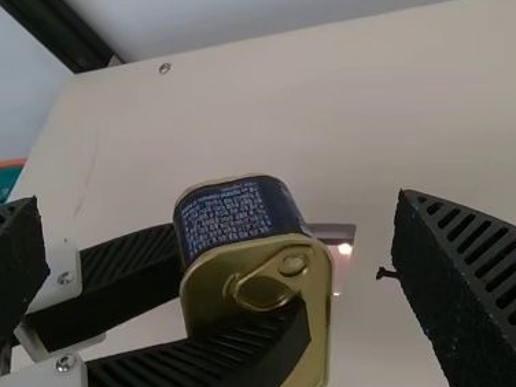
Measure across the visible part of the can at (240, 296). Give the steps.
Physical size ≈ 5.5 cm
Edge pixels: (180, 301), (332, 289)
Apparent size = √((332 − 180)² + (301 − 289)²) = 152 px
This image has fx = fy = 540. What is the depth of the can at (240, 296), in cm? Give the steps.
Distance = focal length × physical size ÷ apparent size = 540 × 5.5 ÷ 152 = 19.5 cm
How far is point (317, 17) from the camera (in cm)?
53.3
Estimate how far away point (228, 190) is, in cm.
20.5
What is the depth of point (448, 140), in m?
0.365
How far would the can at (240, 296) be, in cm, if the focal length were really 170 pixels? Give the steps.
Distance = focal length × physical size ÷ apparent size = 170 × 5.5 ÷ 152 = 6.2 cm
